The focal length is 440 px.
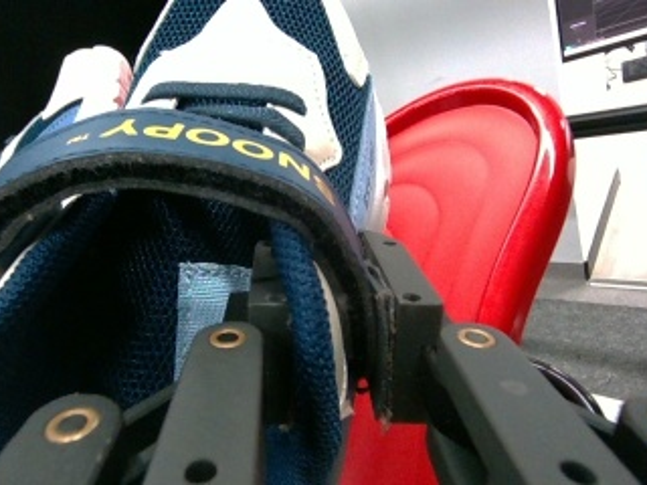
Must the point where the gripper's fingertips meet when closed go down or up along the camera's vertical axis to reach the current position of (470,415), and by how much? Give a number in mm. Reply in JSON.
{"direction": "down", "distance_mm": 17}

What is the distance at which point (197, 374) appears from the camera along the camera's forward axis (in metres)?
0.061

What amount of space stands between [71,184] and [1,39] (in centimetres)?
123.8

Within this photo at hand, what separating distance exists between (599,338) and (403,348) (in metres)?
1.634

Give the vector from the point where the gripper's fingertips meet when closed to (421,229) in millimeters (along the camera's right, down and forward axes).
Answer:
(53, -14, 131)

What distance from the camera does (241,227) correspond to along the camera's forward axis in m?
0.109

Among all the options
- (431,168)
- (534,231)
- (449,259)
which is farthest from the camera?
(431,168)

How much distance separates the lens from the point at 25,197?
0.068 meters

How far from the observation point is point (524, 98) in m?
0.229

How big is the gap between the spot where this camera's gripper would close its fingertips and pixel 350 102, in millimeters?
55

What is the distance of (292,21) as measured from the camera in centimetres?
13.2

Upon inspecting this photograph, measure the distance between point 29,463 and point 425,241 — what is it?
0.211 meters

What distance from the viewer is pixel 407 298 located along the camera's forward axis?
0.079 metres

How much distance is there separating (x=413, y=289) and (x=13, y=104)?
4.066ft

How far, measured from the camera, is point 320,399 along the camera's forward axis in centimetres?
7.7

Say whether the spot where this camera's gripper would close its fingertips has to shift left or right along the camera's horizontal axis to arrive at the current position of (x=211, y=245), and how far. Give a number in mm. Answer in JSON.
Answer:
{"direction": "left", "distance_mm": 28}

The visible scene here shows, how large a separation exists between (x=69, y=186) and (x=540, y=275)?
189mm

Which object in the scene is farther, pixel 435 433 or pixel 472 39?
pixel 472 39

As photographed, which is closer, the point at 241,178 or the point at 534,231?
the point at 241,178

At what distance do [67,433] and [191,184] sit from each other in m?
0.040

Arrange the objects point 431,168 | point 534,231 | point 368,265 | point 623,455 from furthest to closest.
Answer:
point 431,168
point 534,231
point 368,265
point 623,455

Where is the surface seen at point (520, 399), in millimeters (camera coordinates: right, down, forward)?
(26, 21, 60)

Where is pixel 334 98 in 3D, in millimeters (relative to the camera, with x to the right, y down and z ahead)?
(3, -43, 131)

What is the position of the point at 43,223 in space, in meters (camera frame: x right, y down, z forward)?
(-0.052, -0.004, 0.077)

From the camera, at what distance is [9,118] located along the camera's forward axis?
39.06 inches

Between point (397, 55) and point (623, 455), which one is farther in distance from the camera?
point (397, 55)

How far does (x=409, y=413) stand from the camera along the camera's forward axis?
0.261 ft
